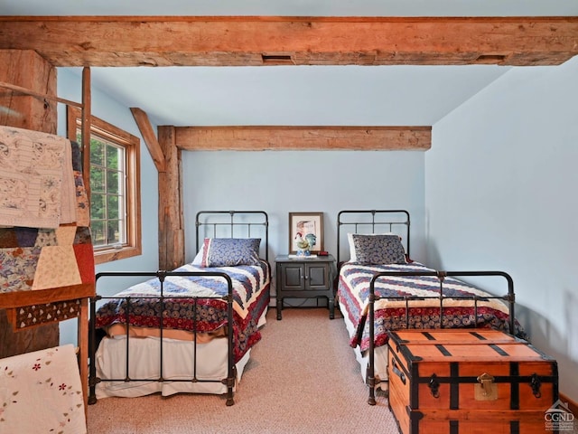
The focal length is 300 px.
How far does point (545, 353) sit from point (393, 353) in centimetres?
113

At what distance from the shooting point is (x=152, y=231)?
3631mm

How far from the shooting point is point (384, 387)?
82.5 inches

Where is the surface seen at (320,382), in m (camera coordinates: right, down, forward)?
(0.23, 1.23, 2.25)

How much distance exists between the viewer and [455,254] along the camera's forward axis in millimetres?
3309

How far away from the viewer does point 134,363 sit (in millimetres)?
2102

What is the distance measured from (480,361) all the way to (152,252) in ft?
11.0

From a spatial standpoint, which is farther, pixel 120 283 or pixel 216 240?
pixel 216 240

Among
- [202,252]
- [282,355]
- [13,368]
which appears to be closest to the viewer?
[13,368]

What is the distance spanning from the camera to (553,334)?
2006 mm

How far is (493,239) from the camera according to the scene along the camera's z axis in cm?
262

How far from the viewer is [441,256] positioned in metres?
3.67

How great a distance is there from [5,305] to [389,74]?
112 inches

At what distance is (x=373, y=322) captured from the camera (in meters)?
2.00

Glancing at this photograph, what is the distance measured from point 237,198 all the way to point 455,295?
2.82 meters

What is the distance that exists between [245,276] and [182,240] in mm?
1451

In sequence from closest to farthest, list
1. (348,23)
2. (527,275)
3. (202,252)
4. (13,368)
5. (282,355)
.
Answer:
1. (13,368)
2. (348,23)
3. (527,275)
4. (282,355)
5. (202,252)

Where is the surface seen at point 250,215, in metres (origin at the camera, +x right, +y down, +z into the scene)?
(-0.52, -0.02, 4.09)

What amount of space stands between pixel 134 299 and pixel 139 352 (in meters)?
0.36

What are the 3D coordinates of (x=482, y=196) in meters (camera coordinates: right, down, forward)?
(1.80, -0.19, 2.79)

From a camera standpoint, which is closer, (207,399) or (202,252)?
(207,399)

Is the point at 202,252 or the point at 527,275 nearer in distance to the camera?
the point at 527,275

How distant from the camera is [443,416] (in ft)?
5.04
